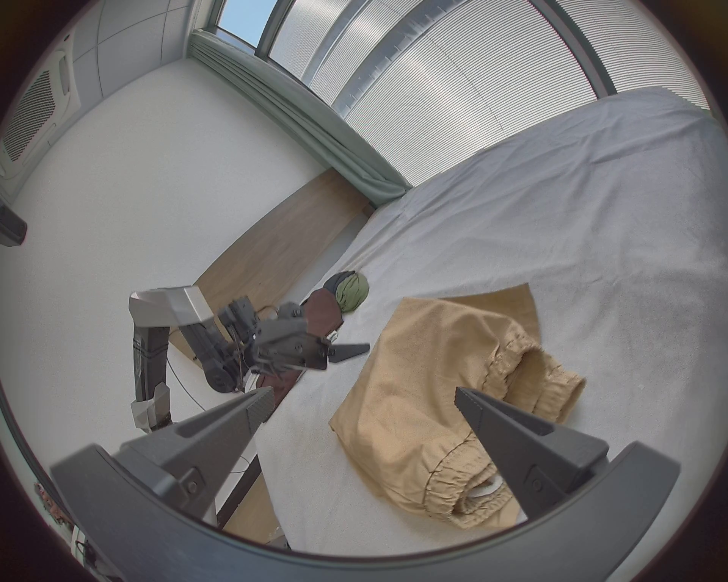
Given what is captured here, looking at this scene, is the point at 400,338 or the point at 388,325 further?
the point at 388,325

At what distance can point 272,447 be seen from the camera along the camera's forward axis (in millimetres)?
336

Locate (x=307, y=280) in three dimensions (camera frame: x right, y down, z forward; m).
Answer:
(-0.320, -0.065, 1.111)

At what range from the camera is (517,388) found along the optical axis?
13.7cm

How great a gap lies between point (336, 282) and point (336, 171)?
1091mm

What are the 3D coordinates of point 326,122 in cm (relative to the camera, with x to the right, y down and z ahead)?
(-23.0, -107.8, 100.0)

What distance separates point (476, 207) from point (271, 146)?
1.40 metres

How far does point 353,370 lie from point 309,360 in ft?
0.43

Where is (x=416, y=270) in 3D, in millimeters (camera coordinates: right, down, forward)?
(121, -49, 430)

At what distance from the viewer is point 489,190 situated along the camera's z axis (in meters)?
0.43

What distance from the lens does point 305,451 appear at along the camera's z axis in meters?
0.27

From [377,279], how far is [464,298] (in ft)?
1.04

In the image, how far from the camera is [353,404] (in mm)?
241

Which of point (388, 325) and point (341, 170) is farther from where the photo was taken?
point (341, 170)

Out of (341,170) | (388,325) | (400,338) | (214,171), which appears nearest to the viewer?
(400,338)

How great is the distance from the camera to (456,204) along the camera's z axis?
0.52 meters

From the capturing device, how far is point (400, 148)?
1.06 meters

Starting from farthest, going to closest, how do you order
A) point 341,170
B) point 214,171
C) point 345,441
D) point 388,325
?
point 341,170 → point 214,171 → point 388,325 → point 345,441

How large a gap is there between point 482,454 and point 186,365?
1134 millimetres

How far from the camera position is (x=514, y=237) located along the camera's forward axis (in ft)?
0.89

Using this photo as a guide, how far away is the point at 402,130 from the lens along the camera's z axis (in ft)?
3.16

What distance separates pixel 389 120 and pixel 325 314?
1184mm

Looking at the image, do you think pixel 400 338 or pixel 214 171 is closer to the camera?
pixel 400 338
